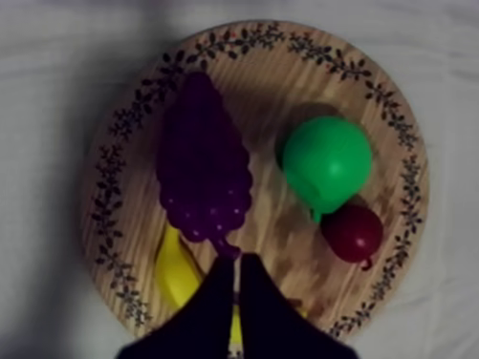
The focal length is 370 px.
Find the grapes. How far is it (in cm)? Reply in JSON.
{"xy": [204, 162], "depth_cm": 22.9}
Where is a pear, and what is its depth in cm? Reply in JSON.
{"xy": [325, 160], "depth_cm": 24.3}
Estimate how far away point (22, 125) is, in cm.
23.6
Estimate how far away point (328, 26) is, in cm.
27.8
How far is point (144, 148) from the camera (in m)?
0.26
